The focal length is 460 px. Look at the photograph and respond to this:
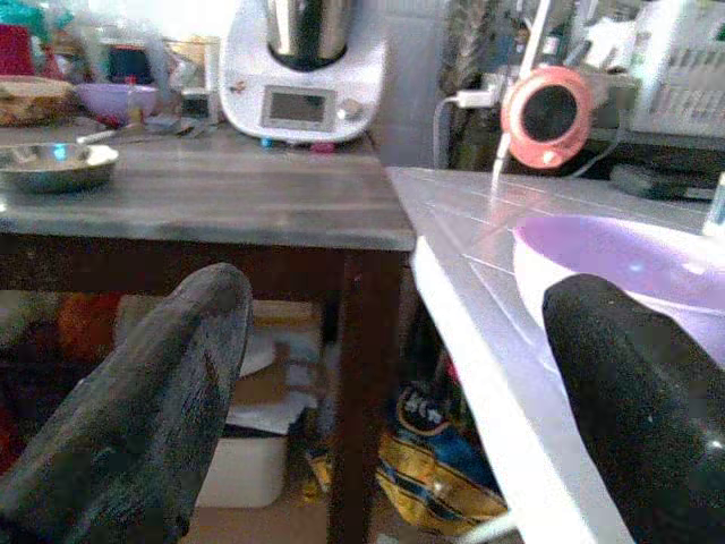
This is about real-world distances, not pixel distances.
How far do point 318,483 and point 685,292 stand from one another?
0.86 m

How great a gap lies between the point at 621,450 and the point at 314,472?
946 millimetres

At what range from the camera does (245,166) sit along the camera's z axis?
633mm

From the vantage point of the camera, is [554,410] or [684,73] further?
[684,73]

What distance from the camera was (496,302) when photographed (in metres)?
0.32

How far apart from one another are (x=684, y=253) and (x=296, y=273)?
0.32 meters

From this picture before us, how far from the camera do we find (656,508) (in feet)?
0.21

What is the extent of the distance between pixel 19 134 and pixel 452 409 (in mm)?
879

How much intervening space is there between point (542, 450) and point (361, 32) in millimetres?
791

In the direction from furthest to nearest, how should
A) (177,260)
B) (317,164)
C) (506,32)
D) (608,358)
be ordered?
1. (506,32)
2. (317,164)
3. (177,260)
4. (608,358)

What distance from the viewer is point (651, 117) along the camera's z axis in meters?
0.73

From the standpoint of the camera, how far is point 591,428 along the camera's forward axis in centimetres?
8.1

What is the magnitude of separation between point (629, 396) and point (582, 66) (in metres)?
0.93

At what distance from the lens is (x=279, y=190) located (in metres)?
0.54

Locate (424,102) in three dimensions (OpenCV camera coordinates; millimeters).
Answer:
(126, -353, 989)

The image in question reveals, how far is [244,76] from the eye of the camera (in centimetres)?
76.6

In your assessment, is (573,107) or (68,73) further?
(68,73)

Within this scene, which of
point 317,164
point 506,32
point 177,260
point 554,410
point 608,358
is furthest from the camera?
point 506,32

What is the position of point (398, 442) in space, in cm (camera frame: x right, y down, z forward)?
(6.0, 32.6, 85.0)

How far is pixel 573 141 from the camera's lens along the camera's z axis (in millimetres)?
700

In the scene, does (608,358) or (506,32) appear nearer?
(608,358)

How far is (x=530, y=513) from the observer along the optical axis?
18.8cm

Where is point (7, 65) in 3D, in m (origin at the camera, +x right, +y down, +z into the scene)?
(-0.639, -0.358, 0.814)
